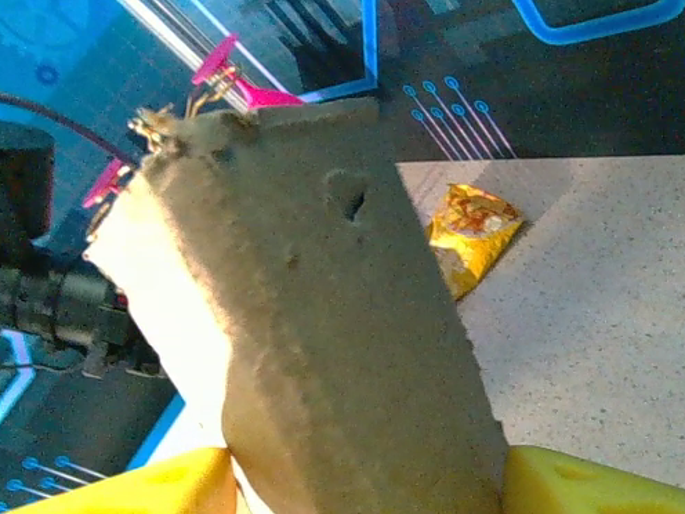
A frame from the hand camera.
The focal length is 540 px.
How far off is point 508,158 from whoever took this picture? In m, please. That's 0.66 m.
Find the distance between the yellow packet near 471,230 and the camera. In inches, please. Close to 23 in.
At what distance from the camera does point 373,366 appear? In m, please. 0.09 m.
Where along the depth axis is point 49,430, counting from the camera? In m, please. Its depth is about 0.82 m.
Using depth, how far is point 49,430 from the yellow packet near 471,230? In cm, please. ~70 cm
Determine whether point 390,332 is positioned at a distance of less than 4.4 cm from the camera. Nope
